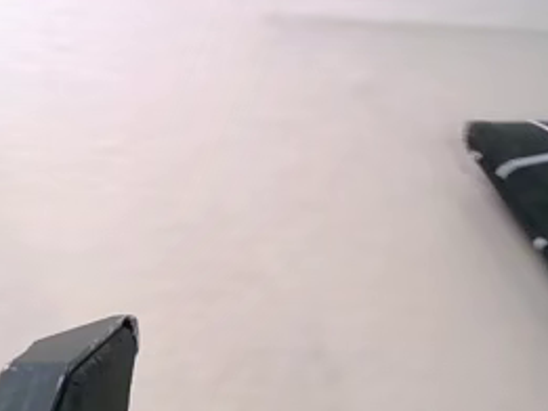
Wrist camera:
more distant: point (181, 147) or point (152, 263):
Point (181, 147).
measured depth of point (515, 22):
34.7 cm.
point (36, 57) distance from point (515, 22):
20.7 cm.
point (370, 22) distance from viewpoint:
30.2 cm.
